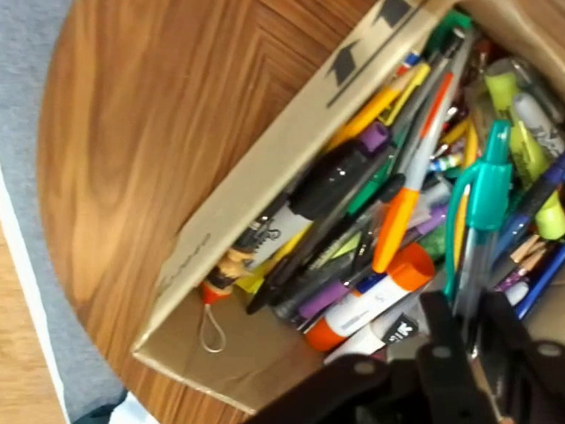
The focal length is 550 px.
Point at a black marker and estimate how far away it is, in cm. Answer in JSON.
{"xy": [332, 178], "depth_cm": 28.5}
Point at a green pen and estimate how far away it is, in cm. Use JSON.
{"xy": [490, 198], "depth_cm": 15.0}
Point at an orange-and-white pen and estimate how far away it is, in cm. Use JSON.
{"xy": [398, 222], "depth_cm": 32.2}
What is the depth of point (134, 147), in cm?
31.9
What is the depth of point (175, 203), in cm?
34.3
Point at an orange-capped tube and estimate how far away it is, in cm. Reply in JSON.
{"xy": [363, 309], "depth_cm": 36.9}
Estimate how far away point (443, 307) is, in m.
0.155
